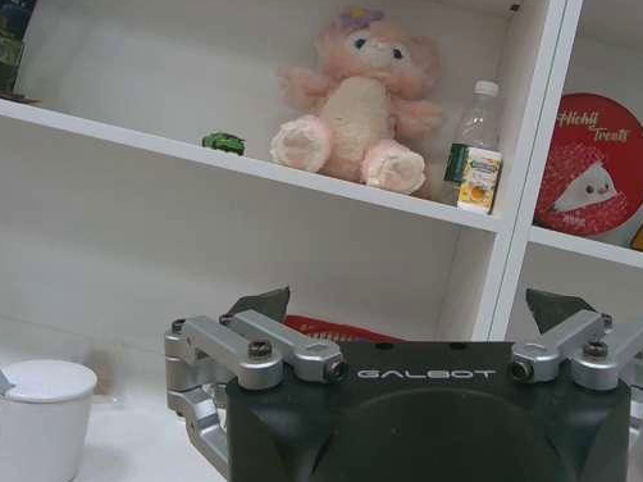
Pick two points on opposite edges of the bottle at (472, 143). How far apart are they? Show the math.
Real size ~ 5.8 cm
Edges: (455, 138), (495, 150)
Apparent size = sqrt((495 - 455)**2 + (150 - 138)**2) = 42 px
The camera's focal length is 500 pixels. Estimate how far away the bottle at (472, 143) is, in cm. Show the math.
Distance = focal length * real size / apparent size = 500 * 5.8 / 42 = 69.0 cm
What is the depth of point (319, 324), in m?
0.816
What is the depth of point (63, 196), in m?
0.820
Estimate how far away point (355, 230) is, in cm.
83.0
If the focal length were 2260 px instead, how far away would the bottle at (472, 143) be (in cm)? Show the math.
Distance = focal length * real size / apparent size = 2260 * 5.8 / 42 = 312.1 cm
